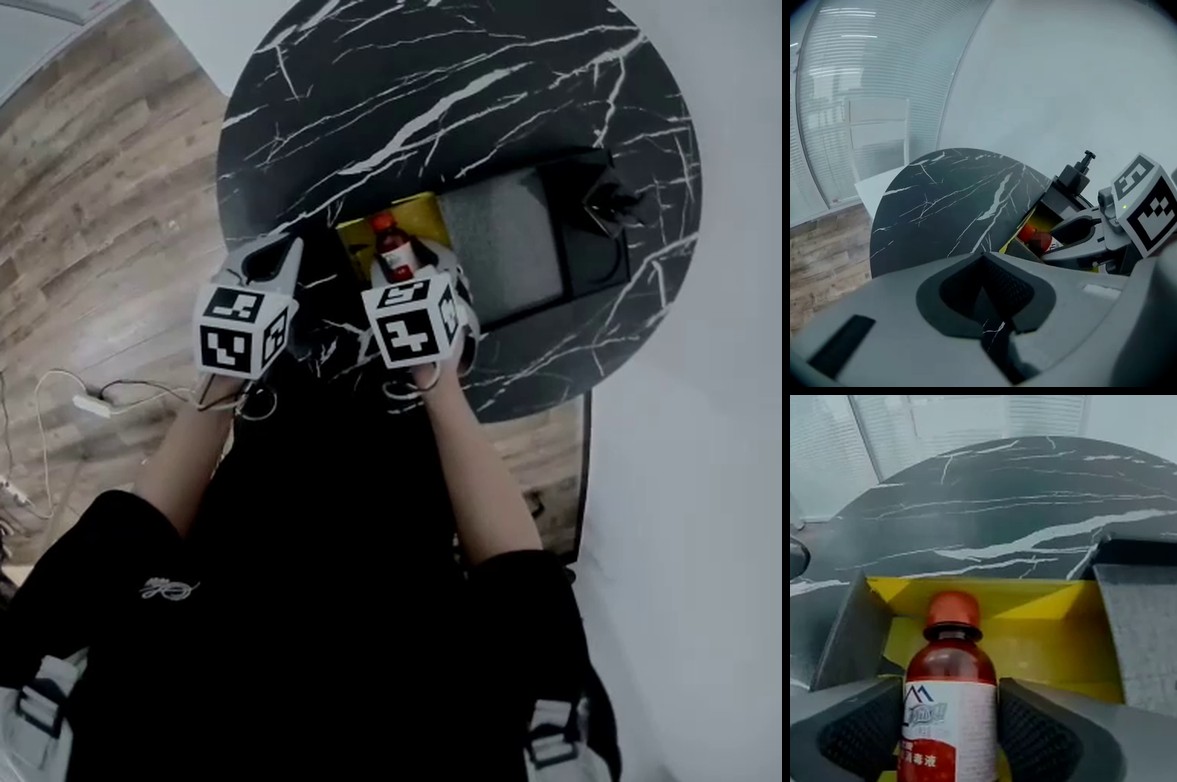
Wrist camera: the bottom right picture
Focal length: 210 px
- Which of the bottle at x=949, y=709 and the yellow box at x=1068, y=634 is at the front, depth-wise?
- The bottle is closer.
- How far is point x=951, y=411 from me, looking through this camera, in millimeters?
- 576 millimeters or so.
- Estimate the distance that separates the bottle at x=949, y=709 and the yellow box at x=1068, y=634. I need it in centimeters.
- Somewhere around 9.0 centimeters.
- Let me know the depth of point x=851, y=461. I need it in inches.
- About 38.3 inches.
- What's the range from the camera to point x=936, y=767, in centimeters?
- 7.0 centimeters from the camera.
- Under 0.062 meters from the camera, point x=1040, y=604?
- No.
